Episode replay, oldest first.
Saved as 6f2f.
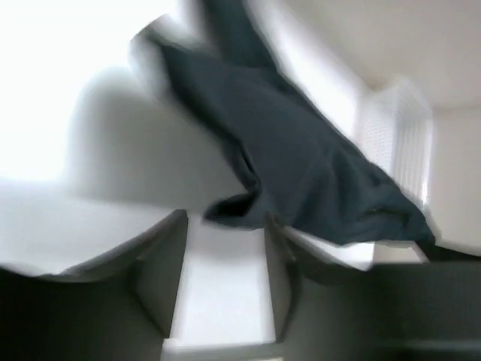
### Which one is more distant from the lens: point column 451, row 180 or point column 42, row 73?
Point column 451, row 180 is deeper.

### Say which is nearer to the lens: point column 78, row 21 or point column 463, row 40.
Point column 78, row 21 is nearer the lens.

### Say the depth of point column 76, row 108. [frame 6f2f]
Around 37.8 cm.

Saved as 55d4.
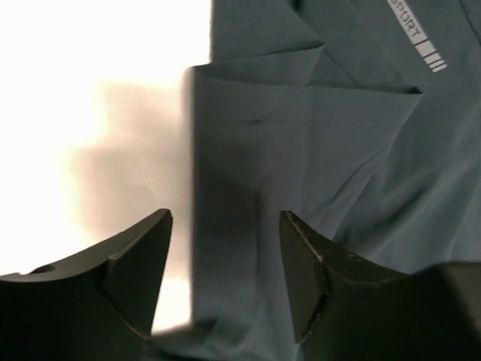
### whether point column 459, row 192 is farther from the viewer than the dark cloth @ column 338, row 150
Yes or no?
yes

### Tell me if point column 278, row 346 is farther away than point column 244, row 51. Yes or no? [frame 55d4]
yes

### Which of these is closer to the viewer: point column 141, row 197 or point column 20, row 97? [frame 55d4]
Point column 20, row 97 is closer.

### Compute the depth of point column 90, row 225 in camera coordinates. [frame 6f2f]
It's 38.8 cm away.

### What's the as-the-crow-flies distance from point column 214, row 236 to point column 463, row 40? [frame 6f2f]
Roughly 64.3 cm.

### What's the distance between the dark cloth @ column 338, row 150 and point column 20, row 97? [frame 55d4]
That's roughly 17.6 cm.

